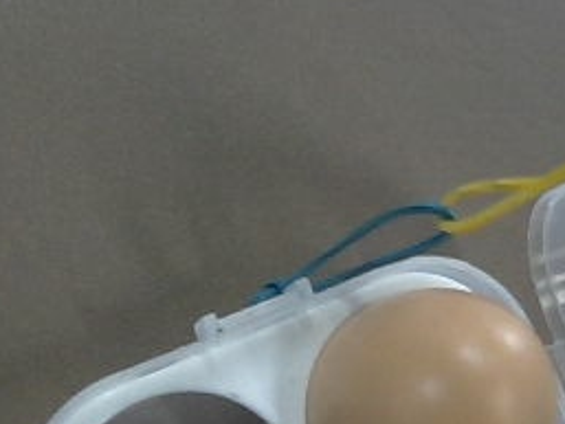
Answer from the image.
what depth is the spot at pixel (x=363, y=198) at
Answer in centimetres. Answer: That's 24.1 cm.
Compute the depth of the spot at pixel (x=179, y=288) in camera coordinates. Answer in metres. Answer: About 0.222 m from the camera.
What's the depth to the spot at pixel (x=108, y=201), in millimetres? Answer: I'd say 222 mm.
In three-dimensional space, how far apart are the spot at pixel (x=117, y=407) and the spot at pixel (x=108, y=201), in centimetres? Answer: ~4.7 cm
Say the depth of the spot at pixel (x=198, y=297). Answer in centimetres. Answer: About 22.3 cm.
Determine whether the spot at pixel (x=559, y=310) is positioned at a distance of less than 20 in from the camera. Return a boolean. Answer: True
